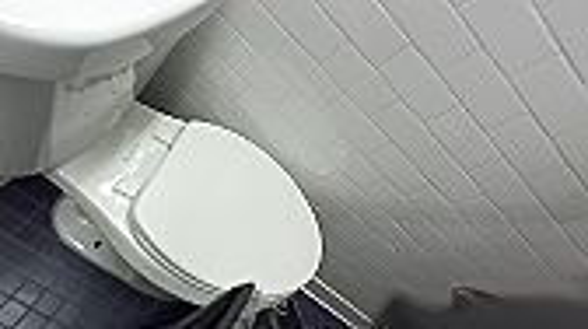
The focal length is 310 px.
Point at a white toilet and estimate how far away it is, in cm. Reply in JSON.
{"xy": [183, 211], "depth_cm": 60.1}
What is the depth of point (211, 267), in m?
0.595
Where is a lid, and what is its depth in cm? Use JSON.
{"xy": [222, 218], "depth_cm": 64.8}
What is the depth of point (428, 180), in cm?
72.1
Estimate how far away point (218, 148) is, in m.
0.713
